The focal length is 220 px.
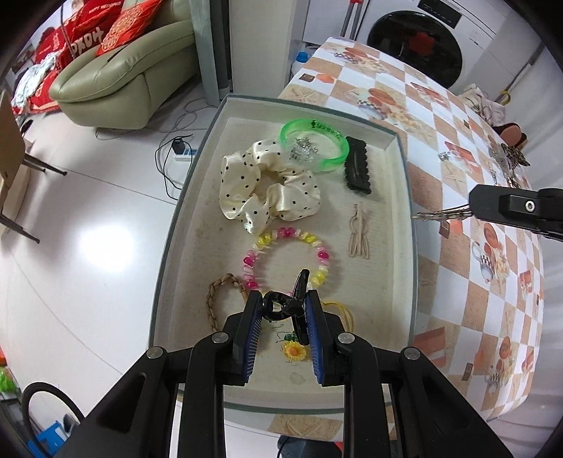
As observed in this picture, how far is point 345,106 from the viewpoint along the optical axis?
264 mm

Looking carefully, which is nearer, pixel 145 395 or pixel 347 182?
pixel 145 395

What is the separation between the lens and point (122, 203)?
0.756 metres

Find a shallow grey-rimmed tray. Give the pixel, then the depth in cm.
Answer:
[400,166], 20.9 cm

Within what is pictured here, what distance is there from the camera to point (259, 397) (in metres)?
0.144

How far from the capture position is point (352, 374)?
6.0 centimetres

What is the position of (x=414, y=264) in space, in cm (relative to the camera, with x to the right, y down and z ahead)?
(11.9, 2.2, 17.1)

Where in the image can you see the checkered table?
[454,116]

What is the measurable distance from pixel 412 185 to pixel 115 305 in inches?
38.84

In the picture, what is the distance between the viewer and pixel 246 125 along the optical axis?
0.755ft

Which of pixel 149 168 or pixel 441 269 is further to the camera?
pixel 149 168

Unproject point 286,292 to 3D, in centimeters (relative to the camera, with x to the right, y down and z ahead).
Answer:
(0.2, 4.4, 17.9)

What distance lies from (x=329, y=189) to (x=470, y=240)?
229 mm

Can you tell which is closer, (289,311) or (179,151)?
(289,311)

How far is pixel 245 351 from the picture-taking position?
0.073m

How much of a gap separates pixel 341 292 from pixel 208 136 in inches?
7.56

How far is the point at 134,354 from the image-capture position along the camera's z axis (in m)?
0.607

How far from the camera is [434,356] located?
0.180m

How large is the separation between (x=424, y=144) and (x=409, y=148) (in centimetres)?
4.3
